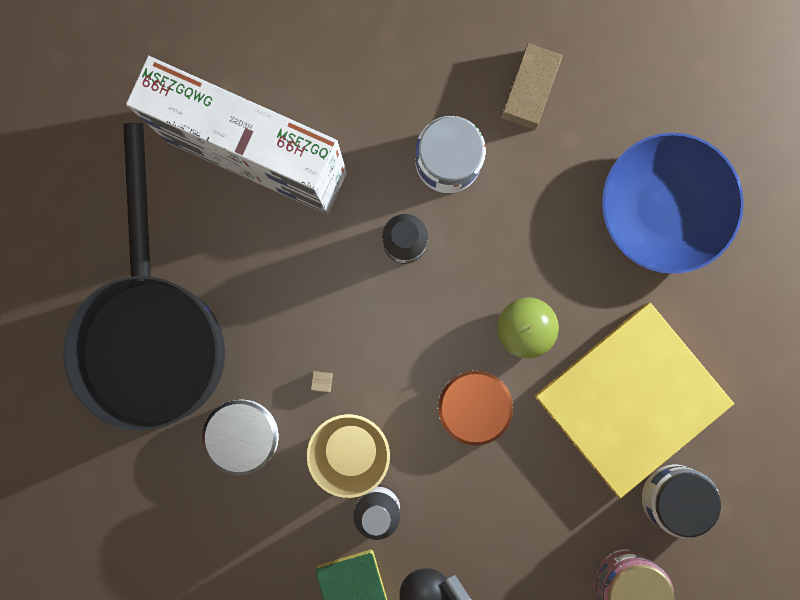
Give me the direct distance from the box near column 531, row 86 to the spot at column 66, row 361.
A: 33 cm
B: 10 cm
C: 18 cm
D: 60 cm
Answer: D
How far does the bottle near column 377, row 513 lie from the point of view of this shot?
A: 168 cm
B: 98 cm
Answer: A
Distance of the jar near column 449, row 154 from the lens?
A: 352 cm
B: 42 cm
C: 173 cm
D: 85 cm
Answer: C
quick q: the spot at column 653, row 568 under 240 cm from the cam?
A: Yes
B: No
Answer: A
